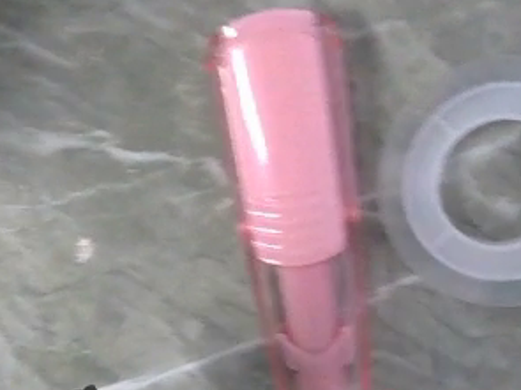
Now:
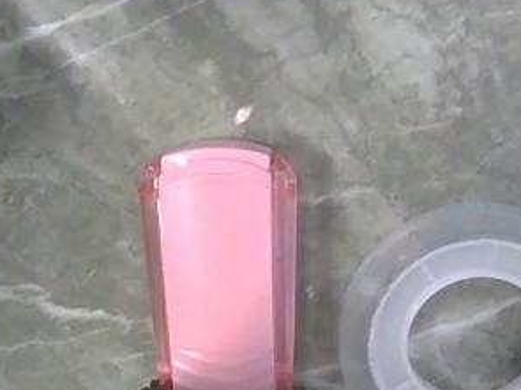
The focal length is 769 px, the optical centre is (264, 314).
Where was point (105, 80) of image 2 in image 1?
out of view
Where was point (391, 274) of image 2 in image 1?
[422, 102]
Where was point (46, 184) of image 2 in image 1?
[114, 35]
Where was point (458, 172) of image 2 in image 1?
[479, 0]
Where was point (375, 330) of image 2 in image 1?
[410, 157]
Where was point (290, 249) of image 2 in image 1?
[330, 77]
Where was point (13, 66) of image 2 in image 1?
out of view
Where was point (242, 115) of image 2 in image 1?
out of view
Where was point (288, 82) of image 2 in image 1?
out of view
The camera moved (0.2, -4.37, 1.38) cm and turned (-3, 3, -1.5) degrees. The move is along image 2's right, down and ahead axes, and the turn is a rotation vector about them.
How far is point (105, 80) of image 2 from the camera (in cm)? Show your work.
In image 1: out of view, so can't triangulate
Estimated depth ≈ 13.5 cm
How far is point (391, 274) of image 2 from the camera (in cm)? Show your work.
In image 1: (422, 102)
Lens distortion: small
Without the rotation = (422, 102) rotated by (3, -3, 1.5) degrees = (389, 64)
Disparity in y = 64 − 274 = -210 px
Pixels from centre = 64 − 314 = -250 px
Depth = (focal length × move down − pixels from centre × move ahead) ÷ disparity = (769 × (-4.37) − (-250) × 1.38) ÷ (-210) = (-3360.53 − (-345)) ÷ (-210) = -3015.53 ÷ (-210) = 14.4 cm
